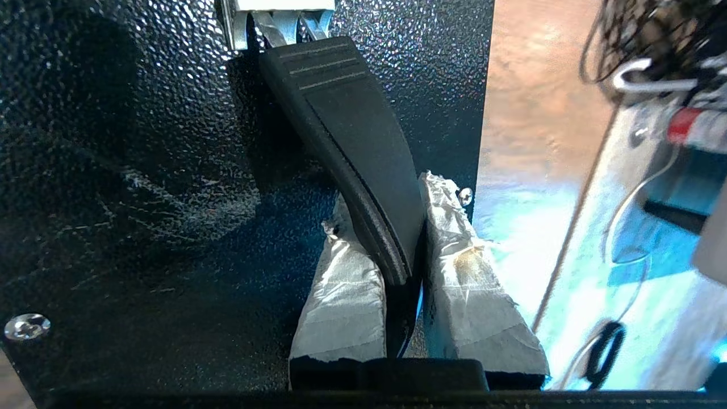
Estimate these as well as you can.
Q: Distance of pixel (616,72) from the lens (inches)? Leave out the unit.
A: 25.0
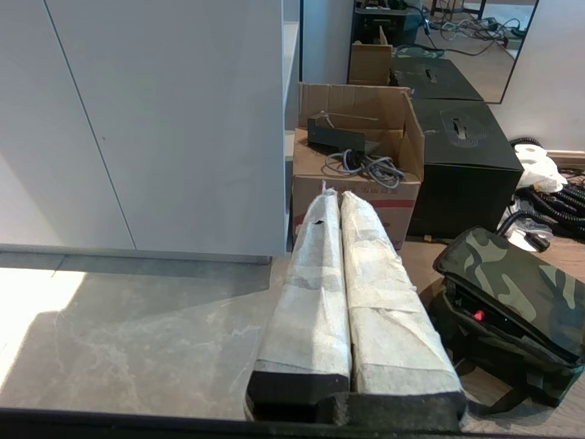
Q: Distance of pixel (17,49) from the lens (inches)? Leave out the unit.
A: 21.9
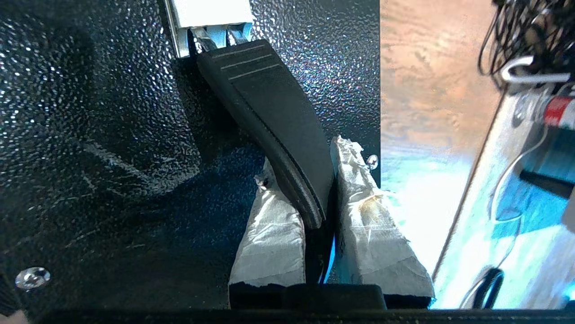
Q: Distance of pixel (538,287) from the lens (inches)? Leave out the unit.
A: 58.2
